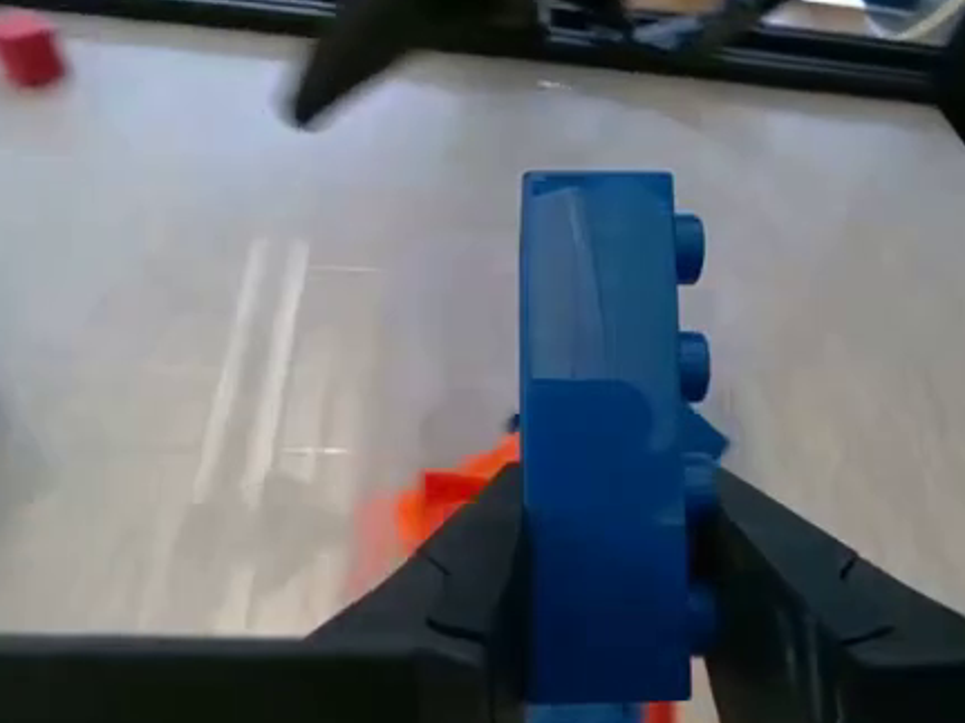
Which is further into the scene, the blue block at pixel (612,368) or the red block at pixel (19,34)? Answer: the red block
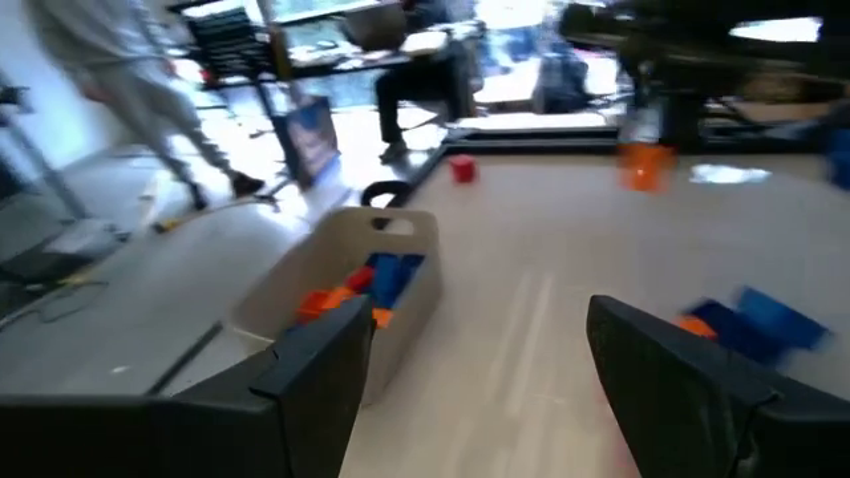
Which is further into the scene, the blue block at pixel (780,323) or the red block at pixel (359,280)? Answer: the red block
